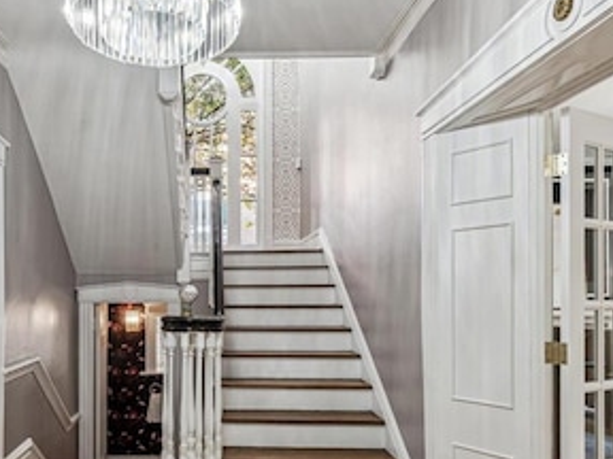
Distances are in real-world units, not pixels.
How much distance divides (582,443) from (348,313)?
2.44m

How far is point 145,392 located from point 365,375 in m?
4.78

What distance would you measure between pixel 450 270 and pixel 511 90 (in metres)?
0.89

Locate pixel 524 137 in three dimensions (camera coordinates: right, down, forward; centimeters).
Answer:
(87, -37, 280)

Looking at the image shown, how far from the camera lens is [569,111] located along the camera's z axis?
2770mm

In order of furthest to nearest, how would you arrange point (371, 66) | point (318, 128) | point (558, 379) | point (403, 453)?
1. point (318, 128)
2. point (371, 66)
3. point (403, 453)
4. point (558, 379)

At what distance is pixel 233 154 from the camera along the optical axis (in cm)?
816

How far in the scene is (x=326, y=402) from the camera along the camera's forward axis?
4.12 m

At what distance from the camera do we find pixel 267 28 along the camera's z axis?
355 cm

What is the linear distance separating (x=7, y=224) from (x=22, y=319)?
74 cm

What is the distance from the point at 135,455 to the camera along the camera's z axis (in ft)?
26.0

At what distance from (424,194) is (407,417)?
4.03 ft

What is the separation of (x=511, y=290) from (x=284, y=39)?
6.27 ft

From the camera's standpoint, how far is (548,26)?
215 cm

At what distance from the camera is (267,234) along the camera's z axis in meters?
8.09

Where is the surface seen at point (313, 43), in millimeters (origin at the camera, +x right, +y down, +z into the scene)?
(16, -1068, 3798)

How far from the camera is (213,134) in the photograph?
8.24 meters

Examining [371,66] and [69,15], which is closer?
[69,15]

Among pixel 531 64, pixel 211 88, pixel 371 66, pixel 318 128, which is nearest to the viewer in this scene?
pixel 531 64

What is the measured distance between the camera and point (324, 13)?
11.2 feet

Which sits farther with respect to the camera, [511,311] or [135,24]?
[511,311]

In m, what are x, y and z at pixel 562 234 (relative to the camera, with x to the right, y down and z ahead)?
(1.01, 0.04, 2.72)

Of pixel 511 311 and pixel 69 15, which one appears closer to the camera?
pixel 69 15
